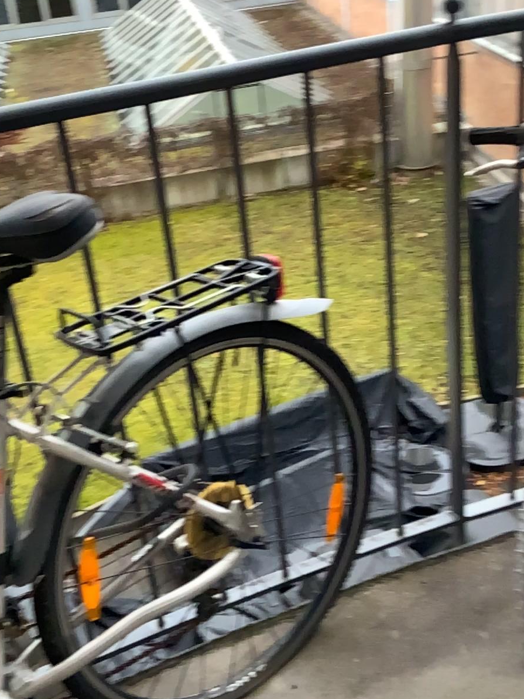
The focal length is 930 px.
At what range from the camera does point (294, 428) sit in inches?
62.9

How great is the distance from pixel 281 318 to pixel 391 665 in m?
0.65

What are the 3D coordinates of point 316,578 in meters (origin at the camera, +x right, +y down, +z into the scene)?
(0.10, 0.43, 1.78)

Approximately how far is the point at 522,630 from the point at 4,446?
0.99 metres

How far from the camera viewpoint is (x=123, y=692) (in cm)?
153

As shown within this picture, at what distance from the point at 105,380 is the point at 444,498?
837 mm

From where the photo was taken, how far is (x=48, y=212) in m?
1.15

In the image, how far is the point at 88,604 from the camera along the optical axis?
140cm

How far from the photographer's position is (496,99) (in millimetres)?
1520

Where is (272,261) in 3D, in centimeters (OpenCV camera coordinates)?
(2, -14, 153)

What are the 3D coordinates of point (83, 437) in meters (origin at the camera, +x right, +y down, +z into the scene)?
(-0.24, 0.12, 1.26)

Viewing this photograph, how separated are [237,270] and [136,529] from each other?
1.42 feet

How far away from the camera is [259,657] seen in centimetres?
167

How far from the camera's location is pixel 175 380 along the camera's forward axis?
1402mm

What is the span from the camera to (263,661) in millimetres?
1669

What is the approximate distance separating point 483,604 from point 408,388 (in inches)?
16.7

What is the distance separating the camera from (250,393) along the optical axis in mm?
1520
